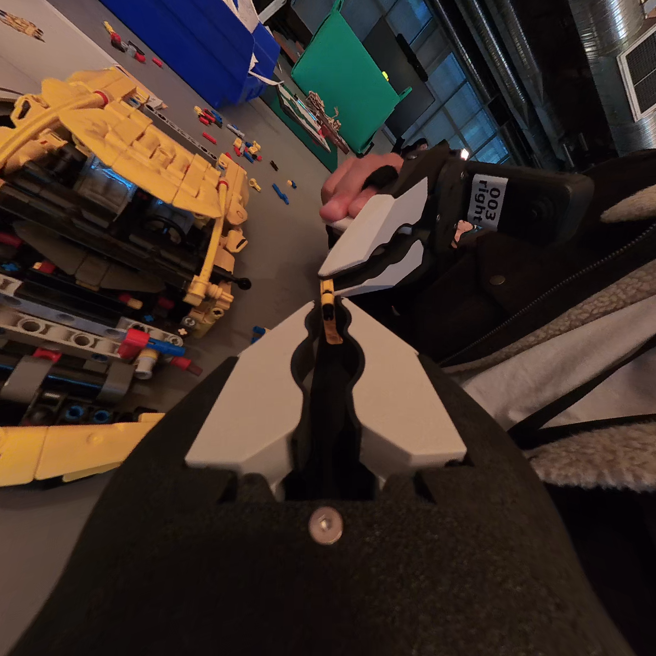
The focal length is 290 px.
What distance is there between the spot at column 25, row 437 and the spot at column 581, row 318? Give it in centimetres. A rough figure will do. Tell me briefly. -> I'd say 36 cm.
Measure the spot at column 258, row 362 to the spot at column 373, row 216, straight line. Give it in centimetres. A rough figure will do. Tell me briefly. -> 12 cm or so.
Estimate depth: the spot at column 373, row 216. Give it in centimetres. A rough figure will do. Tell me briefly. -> It's about 17 cm away.
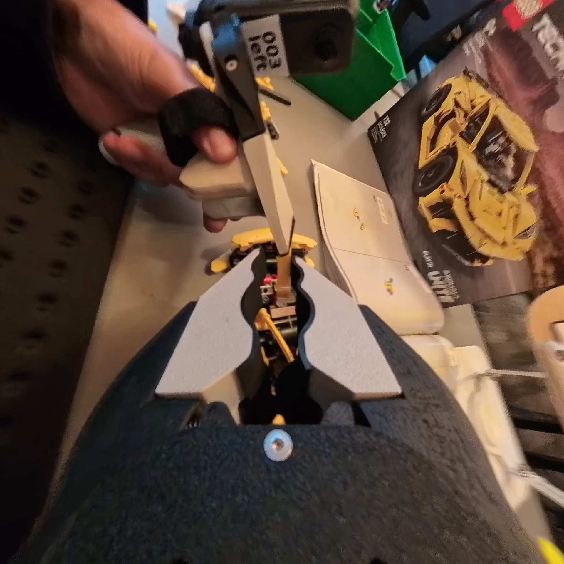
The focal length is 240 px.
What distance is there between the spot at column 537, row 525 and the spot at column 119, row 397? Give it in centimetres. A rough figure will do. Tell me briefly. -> I'd say 63 cm.
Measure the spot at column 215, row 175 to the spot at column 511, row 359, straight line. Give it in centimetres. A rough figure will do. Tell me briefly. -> 304 cm or so.
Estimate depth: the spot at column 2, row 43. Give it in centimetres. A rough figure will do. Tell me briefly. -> It's about 13 cm away.
